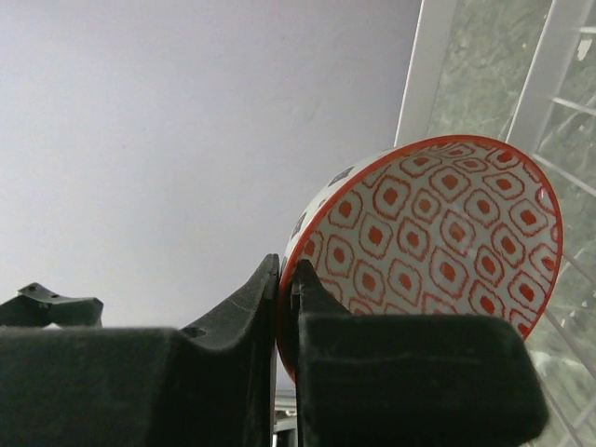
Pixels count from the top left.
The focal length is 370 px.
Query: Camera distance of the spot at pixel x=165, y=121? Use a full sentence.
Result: Relative to the camera, the spot at pixel x=165, y=121 sits at a depth of 0.581 m.
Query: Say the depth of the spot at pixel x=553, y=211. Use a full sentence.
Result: Along the camera's viewing axis, the spot at pixel x=553, y=211 is 0.155 m out.
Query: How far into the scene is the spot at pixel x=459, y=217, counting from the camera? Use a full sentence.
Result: In this image, the depth of the spot at pixel x=459, y=217 is roughly 0.169 m.
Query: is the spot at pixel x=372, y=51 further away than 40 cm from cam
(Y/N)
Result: Y
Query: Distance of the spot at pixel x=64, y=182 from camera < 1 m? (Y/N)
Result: Y
